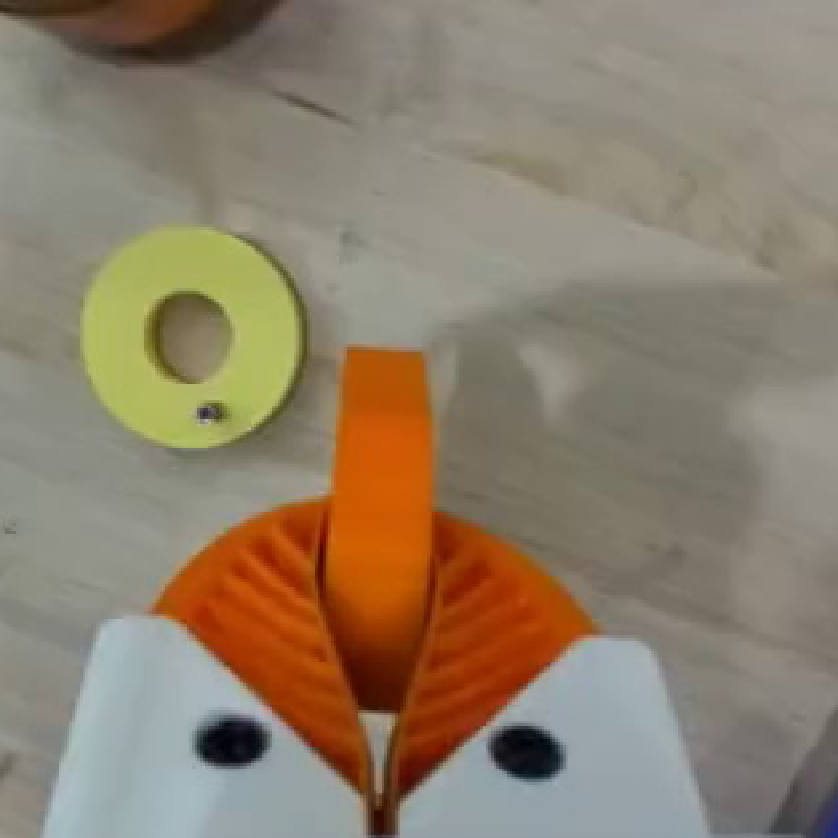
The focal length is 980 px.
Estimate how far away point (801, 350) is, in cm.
38.0
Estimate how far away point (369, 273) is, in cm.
39.6
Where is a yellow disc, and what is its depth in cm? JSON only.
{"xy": [172, 262], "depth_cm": 38.9}
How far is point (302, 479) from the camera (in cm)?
41.0
